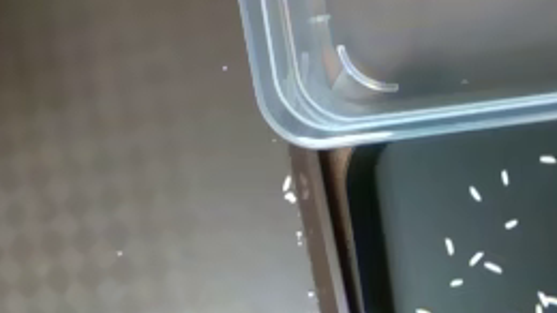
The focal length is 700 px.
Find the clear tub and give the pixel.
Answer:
(405,93)

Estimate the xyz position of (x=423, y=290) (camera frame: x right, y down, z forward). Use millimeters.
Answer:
(62, 57, 316)

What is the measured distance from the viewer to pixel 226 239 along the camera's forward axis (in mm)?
330

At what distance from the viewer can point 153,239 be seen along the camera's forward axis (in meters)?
0.337

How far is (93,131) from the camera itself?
1.107 ft

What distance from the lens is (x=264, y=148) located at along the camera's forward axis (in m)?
0.322

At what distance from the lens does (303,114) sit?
21.8 centimetres

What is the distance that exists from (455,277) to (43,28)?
22.5cm

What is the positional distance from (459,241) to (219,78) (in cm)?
12.7

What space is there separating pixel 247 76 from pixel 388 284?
11.1 cm

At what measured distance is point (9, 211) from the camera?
0.350 metres

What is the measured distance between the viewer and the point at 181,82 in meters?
0.326

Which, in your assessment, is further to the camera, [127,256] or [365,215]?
[127,256]

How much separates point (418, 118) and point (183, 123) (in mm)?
135

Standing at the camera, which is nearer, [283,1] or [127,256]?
[283,1]

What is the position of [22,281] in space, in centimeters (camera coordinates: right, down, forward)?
(-13.0, 6.3, 35.3)

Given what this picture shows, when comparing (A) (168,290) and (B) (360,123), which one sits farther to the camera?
(A) (168,290)

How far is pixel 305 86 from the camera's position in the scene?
0.226m
